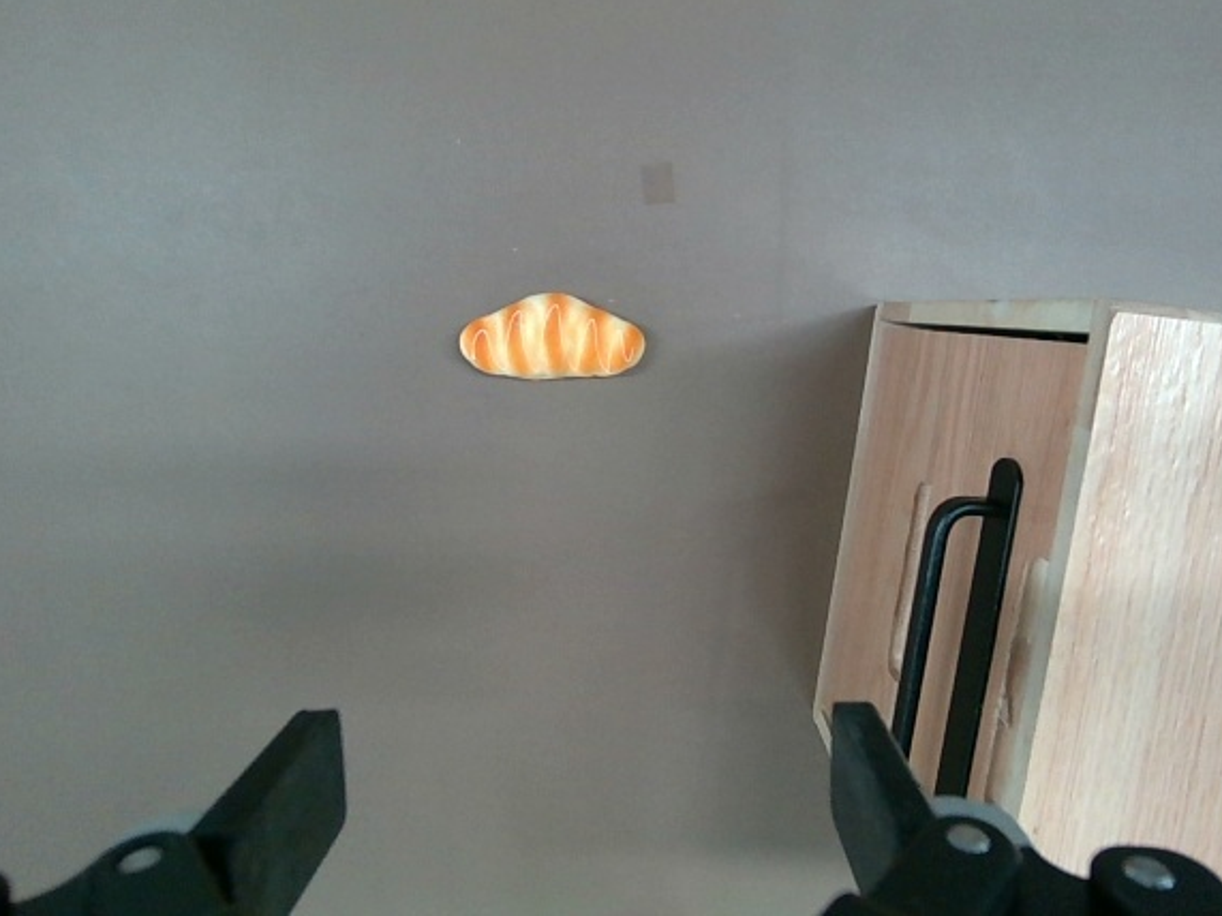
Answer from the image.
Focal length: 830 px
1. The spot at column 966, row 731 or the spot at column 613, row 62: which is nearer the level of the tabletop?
It's the spot at column 613, row 62.
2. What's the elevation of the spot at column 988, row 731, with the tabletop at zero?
It's 289 millimeters up.
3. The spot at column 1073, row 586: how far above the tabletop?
It's 328 millimeters up.
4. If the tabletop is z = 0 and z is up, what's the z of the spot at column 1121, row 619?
It's 328 millimeters up.
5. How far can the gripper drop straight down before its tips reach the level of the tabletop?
The drop is 482 millimeters.
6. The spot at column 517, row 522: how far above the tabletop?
It's 0 millimeters up.
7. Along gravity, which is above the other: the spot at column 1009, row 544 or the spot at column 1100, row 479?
It's the spot at column 1100, row 479.
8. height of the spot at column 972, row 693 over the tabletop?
It's 268 millimeters up.
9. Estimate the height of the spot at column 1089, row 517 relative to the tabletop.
It's 328 millimeters up.
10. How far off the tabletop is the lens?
The camera is at 638 millimeters.
